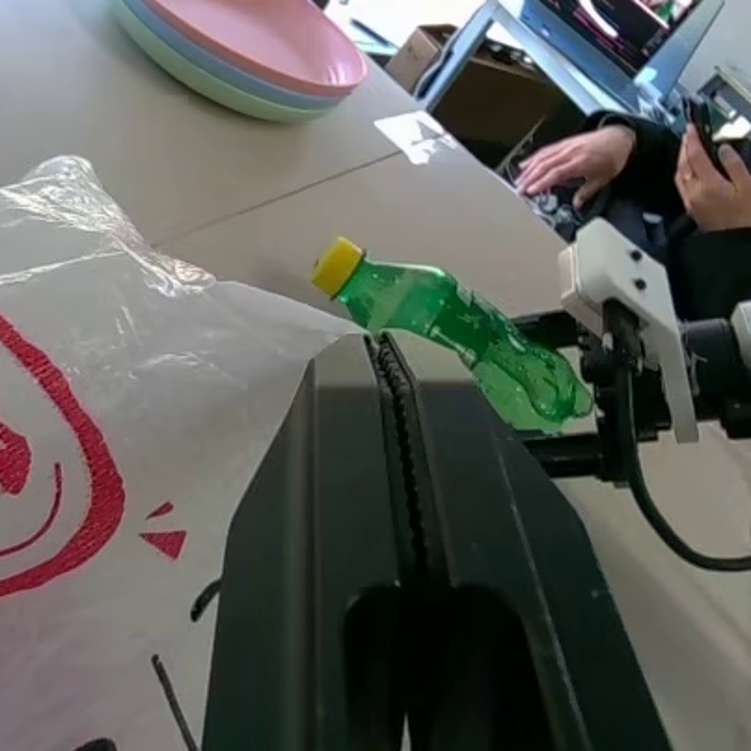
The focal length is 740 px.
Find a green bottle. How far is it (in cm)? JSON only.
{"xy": [528, 382], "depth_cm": 32.8}
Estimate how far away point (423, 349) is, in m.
0.09
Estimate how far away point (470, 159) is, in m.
0.70
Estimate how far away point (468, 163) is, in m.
0.69
